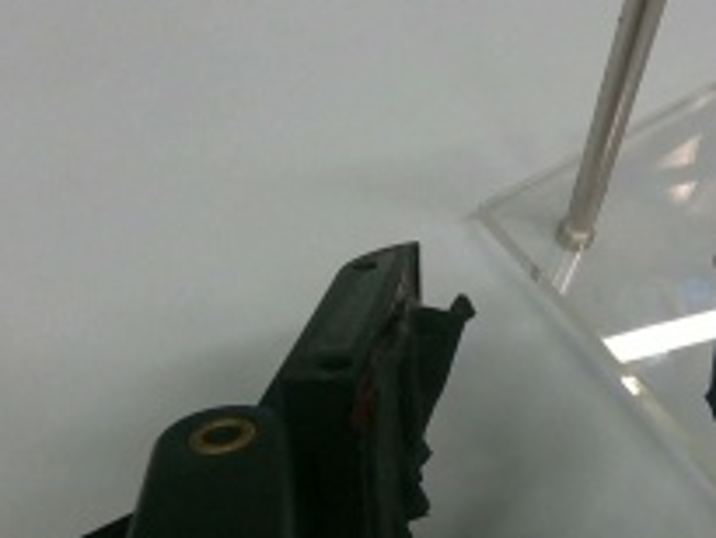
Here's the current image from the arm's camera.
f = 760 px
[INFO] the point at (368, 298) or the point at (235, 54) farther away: the point at (235, 54)
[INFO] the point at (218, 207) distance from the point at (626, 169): 8.9 cm
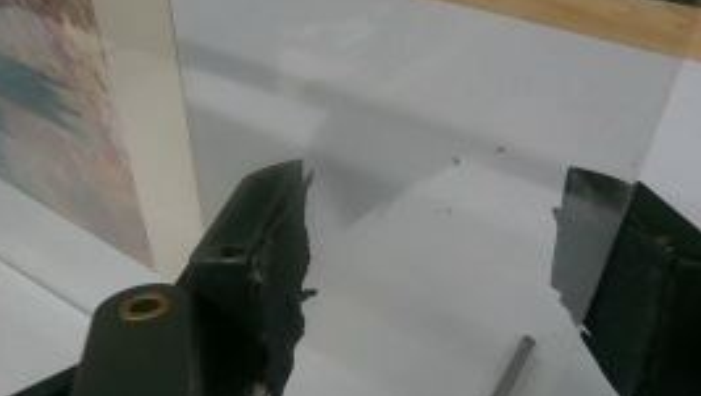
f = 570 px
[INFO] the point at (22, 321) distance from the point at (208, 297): 18.6 cm
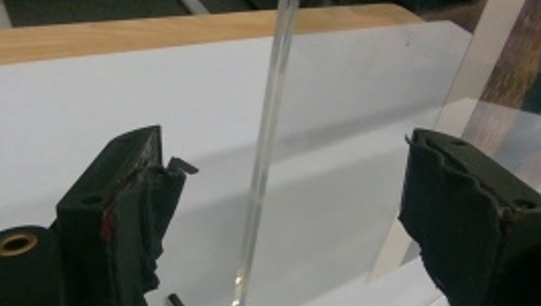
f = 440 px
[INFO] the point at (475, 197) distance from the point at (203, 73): 32.4 cm
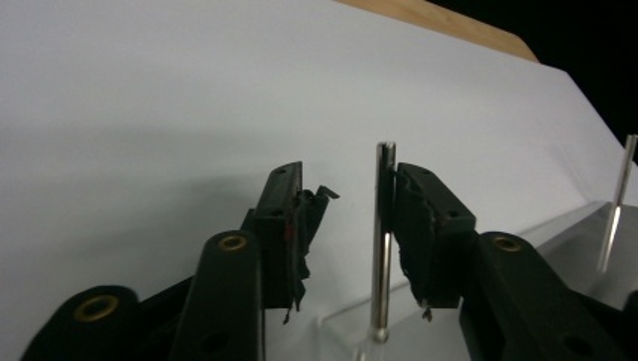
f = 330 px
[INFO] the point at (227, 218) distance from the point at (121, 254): 3.6 cm
